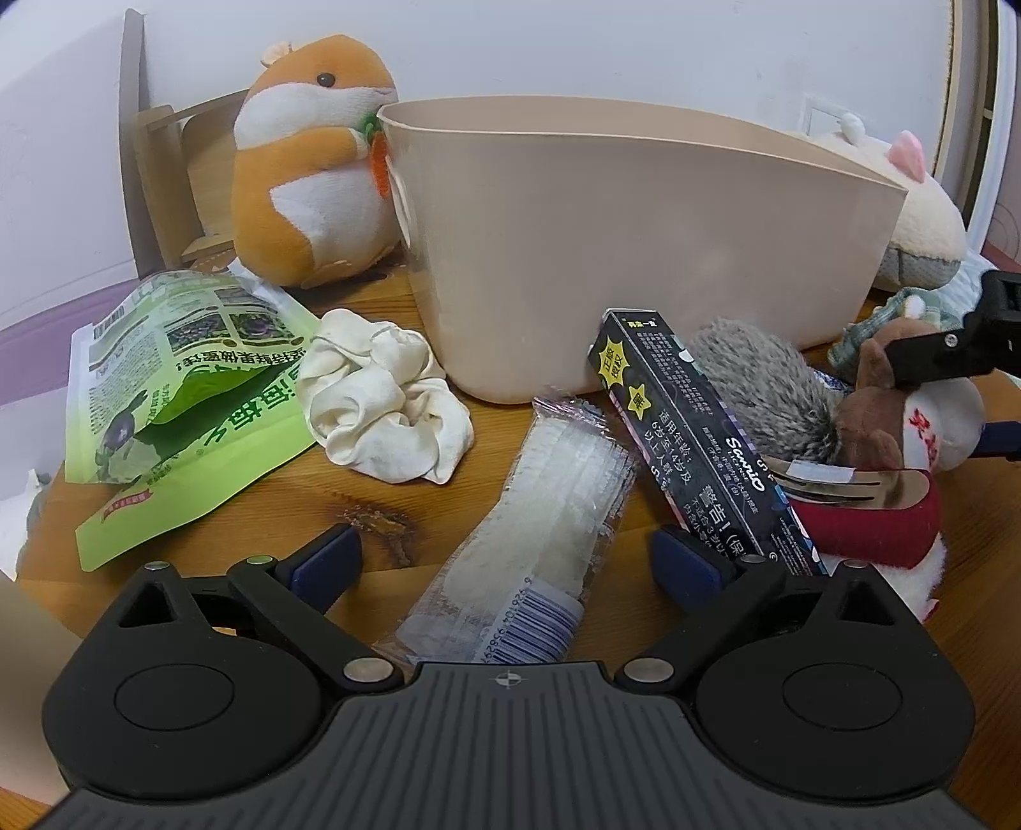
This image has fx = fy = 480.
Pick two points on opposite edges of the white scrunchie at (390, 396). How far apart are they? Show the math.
Real size ~ 5.8 cm
Edges: (361, 472), (412, 330)
Apparent size = sqrt((412 - 361)**2 + (472 - 330)**2) = 151 px
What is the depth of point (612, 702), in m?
0.054
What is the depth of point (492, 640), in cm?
11.8
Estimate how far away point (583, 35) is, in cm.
37.2
